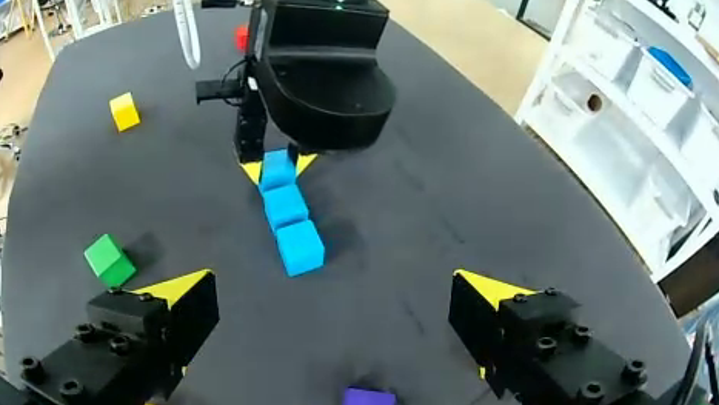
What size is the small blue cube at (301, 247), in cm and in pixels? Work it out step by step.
Actual size ≈ 3.2 cm
Edge pixels: (280, 254), (321, 241)
Apparent size = √((321 - 280)² + (254 - 241)²) = 43 px
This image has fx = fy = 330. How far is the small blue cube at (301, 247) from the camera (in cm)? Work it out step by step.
Depth = focal length · actual size / apparent size = 330 · 3.2 / 43 = 24.6 cm
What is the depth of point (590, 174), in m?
1.171
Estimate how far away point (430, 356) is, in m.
0.212
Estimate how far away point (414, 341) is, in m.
0.220
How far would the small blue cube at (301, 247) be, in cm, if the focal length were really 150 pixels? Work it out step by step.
Depth = focal length · actual size / apparent size = 150 · 3.2 / 43 = 11.2 cm
